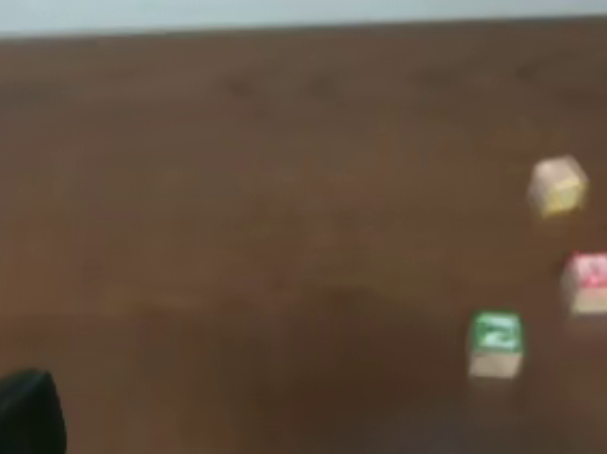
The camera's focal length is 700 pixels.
- Tapping the block at [498, 332] on its right edge sends it which way, toward the centre or away from the centre of the image?
= toward the centre
- After a vertical flip (top swapped with bottom), which half of the image would the block at [498, 332] be in, left or right?
= right
